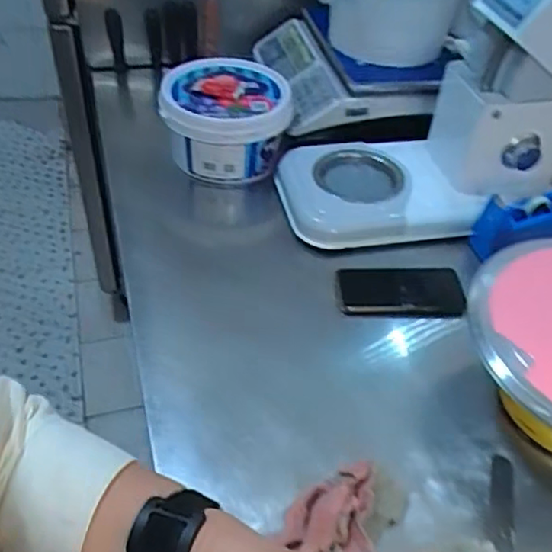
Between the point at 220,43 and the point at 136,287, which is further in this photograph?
the point at 220,43

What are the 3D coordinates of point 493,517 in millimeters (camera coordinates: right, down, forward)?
(215, 238, 591)

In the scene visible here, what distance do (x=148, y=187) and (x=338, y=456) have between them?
75.0cm

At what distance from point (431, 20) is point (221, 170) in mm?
448

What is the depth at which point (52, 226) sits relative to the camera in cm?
196.7

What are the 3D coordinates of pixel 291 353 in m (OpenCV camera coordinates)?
(0.019, 0.097, 0.757)

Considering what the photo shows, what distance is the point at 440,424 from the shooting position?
72.4 centimetres

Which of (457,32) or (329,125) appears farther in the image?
(457,32)

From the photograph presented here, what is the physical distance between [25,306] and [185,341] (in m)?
1.158

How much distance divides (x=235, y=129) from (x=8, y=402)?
2.025ft

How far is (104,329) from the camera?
1.706 meters

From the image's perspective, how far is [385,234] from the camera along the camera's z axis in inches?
34.65

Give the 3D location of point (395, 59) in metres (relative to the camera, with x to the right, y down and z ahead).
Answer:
(0.233, -0.422, 1.212)

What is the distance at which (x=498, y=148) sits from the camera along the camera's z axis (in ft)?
2.863

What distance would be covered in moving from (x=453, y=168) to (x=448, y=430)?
431 mm

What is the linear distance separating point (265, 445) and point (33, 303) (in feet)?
4.281

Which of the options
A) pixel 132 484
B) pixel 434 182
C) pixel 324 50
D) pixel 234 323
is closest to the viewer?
pixel 132 484

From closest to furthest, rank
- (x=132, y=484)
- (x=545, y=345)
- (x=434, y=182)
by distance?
(x=132, y=484) → (x=545, y=345) → (x=434, y=182)

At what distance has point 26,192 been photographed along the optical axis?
2.068 meters

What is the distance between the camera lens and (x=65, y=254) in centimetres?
190.4

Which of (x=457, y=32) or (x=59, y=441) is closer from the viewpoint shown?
(x=59, y=441)

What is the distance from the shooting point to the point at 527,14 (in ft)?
2.511

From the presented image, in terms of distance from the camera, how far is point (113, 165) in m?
1.266
